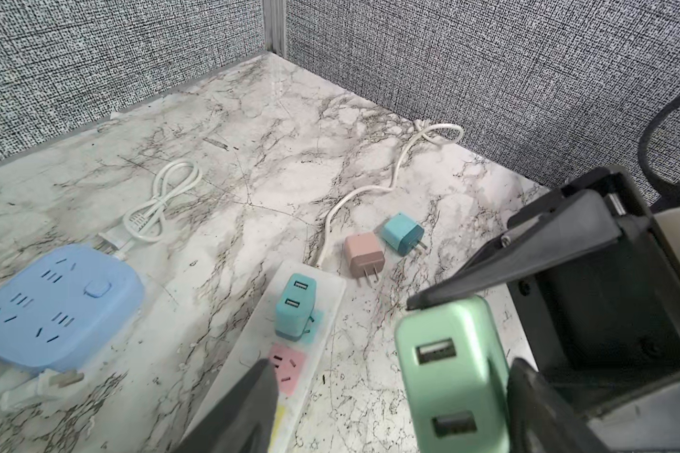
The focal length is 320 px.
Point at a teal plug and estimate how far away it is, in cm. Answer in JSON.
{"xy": [403, 233], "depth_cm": 42.1}
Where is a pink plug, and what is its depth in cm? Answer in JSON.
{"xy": [363, 253], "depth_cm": 38.7}
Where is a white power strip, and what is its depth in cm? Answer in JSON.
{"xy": [286, 363], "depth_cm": 28.6}
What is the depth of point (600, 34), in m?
0.505
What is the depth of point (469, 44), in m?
0.595
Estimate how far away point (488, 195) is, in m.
0.549
